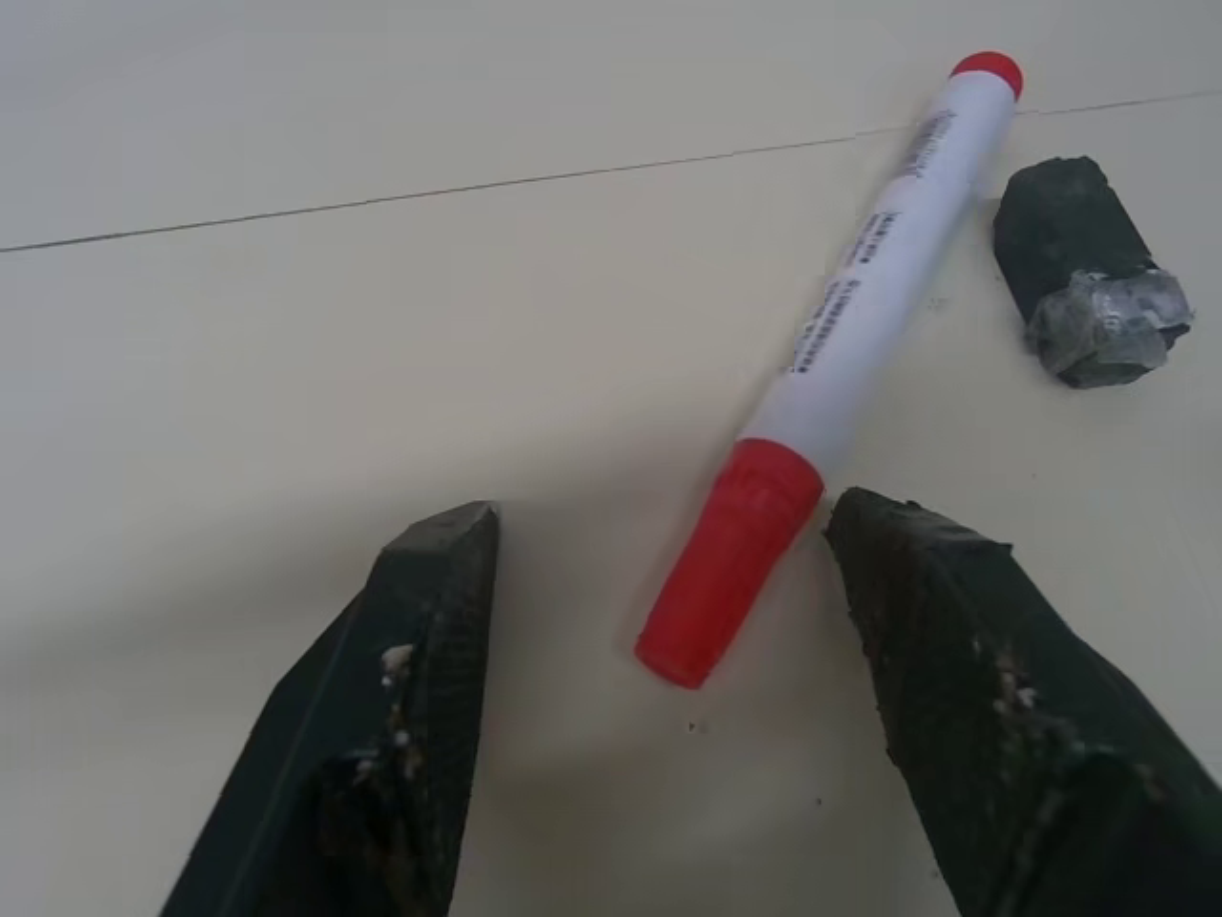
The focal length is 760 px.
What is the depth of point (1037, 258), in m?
0.122
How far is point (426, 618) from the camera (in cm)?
7.0
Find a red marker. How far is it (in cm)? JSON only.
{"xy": [766, 495], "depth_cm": 9.6}
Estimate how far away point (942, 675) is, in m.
0.072
